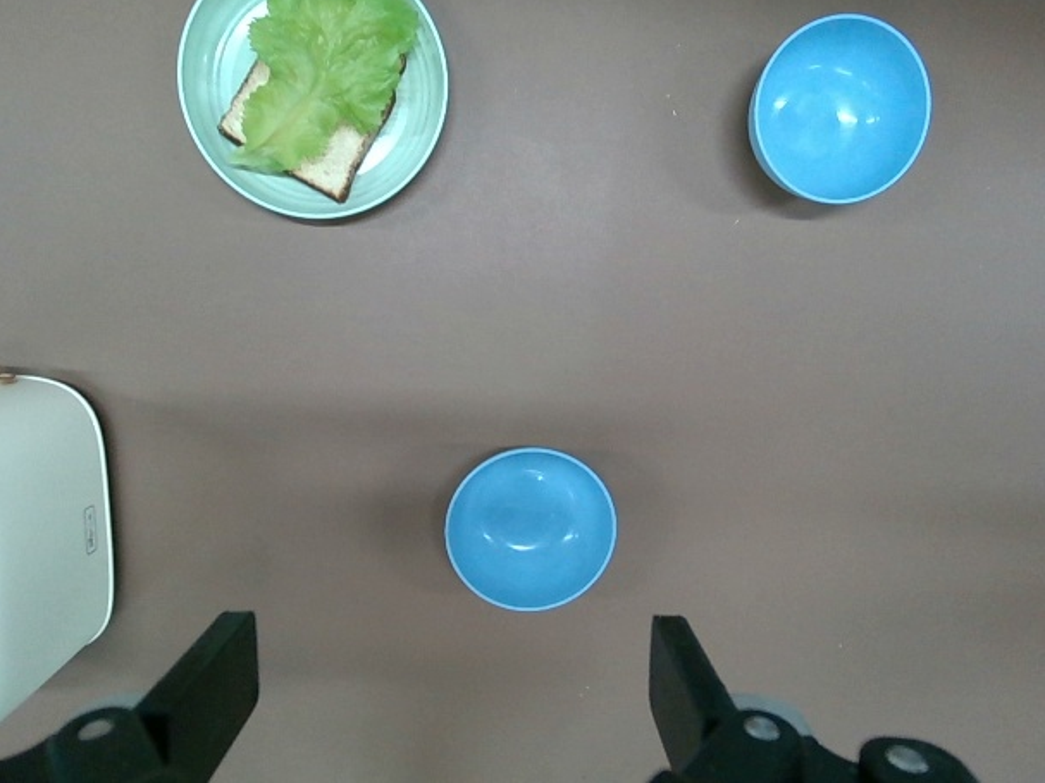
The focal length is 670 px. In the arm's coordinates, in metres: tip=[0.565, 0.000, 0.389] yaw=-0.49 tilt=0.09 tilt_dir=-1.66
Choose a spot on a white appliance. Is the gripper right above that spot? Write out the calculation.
White appliance: pixel (30, 577)
Spot straight below the gripper: (469, 371)
Gap right in the picture ≈ -0.298 m
Gap up in the picture ≈ -0.111 m
Picture right, in the arm's axes = (cos(yaw), sin(yaw)) = (cos(-0.49), sin(-0.49)) = (0.882, -0.471)
Picture up, in the arm's axes = (-sin(yaw), cos(yaw)) = (0.471, 0.882)
Move = gap right × picture right + gap up × picture up = -0.298 × (0.882, -0.471) + (-0.111) × (0.471, 0.882) = (-0.315, 0.042) m
Goal = tip + move = (0.565, 0.000) + (-0.315, 0.042) = (0.250, 0.042) m
Distance to move = √((-0.315)² + 0.042²) = 0.318 m
Lined up (within 0.02 m)? 0.318 ≥ 0.02, so no
